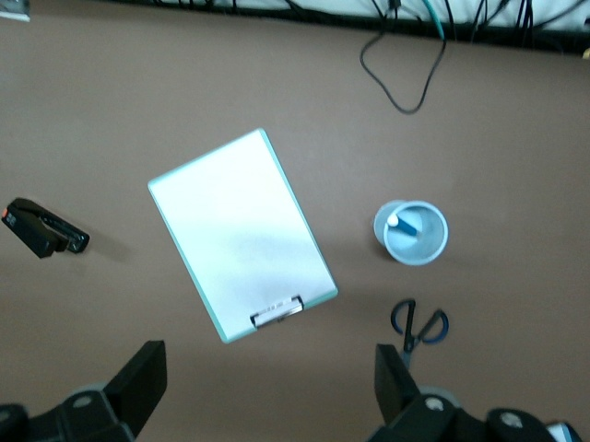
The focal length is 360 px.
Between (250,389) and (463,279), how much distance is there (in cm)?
41.6

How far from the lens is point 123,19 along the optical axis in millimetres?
596

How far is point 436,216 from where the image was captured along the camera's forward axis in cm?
50.4

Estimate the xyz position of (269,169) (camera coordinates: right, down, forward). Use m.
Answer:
(-0.046, -0.088, 0.599)

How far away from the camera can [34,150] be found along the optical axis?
620mm

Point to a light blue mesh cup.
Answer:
(411, 234)

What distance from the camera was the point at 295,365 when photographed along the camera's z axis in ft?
2.04

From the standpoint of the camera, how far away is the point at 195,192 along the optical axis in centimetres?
60.9

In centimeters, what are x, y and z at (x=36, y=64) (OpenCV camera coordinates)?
(-44.9, -27.2, 60.9)

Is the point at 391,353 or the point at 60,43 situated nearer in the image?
the point at 391,353

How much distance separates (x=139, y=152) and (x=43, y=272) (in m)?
0.28

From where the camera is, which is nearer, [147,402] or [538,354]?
[147,402]

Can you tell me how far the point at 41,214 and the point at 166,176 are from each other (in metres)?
0.23

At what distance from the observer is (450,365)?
608 mm

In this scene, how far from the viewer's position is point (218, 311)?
622mm

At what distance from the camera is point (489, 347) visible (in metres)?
0.60

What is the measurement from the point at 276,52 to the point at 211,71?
11.2cm

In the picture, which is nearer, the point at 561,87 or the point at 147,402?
the point at 147,402
